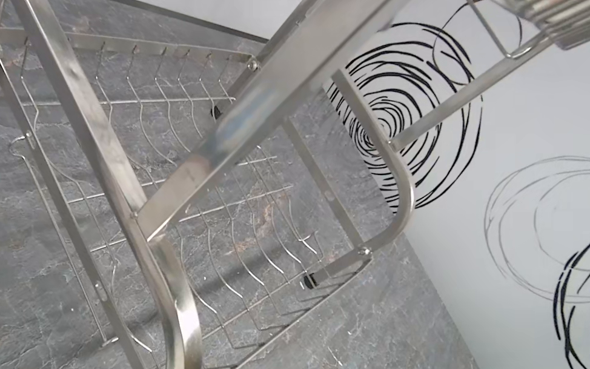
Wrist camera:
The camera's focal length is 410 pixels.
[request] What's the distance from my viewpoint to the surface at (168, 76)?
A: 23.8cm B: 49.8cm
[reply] B
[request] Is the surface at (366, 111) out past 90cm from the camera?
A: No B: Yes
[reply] A
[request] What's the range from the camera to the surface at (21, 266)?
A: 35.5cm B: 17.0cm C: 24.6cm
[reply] C
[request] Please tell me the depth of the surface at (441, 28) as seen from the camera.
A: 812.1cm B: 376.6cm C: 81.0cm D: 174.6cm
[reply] C
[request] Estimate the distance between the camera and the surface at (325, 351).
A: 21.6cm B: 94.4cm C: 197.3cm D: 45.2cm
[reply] D
